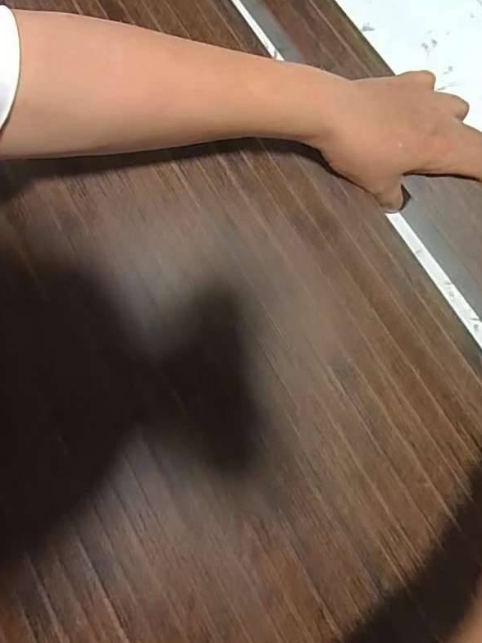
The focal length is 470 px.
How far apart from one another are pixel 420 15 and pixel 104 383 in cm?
39.9

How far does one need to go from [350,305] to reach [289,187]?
8.8 cm

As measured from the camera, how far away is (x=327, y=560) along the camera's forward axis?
12.77 inches

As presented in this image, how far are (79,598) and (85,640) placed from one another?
0.068 ft

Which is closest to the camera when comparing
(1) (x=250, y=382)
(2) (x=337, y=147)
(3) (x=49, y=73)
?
(3) (x=49, y=73)

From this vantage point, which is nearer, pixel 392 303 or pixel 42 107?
pixel 42 107

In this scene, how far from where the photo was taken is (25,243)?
30.3cm

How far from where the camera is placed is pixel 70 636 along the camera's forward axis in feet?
0.98

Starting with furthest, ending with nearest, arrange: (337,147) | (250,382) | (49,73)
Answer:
(250,382), (337,147), (49,73)

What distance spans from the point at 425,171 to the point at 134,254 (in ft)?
0.66

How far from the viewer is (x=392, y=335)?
0.33 m

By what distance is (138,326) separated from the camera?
12.38 inches

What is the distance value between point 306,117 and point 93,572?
293 mm

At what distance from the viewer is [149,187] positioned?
312 mm

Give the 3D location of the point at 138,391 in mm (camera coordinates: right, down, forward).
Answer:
(-69, 39, 310)

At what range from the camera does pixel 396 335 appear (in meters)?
0.33

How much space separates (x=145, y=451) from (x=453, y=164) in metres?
0.27

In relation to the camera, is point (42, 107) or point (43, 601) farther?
point (43, 601)

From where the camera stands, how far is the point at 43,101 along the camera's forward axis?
0.661ft

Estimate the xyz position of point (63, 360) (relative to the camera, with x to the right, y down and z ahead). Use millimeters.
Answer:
(-120, 22, 308)

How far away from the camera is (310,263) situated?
329mm

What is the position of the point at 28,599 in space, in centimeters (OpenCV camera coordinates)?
(-12.8, 15.4, 29.5)
